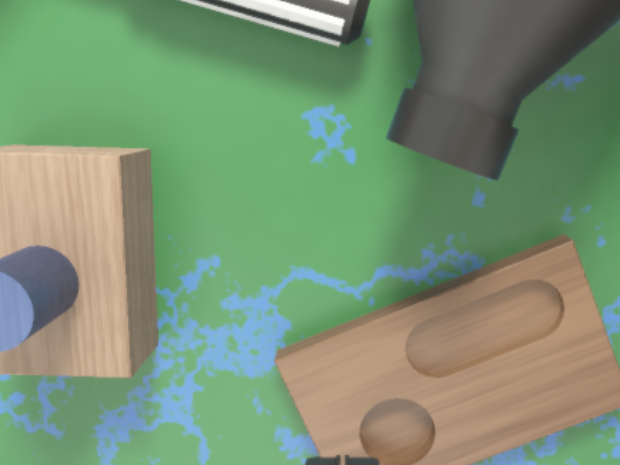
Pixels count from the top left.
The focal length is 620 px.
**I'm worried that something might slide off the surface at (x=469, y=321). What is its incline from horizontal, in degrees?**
~0°.

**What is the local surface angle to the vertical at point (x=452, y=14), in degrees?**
~43°.

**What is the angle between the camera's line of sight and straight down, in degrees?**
~13°.

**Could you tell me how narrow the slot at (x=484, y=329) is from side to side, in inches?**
~0.8 inches.

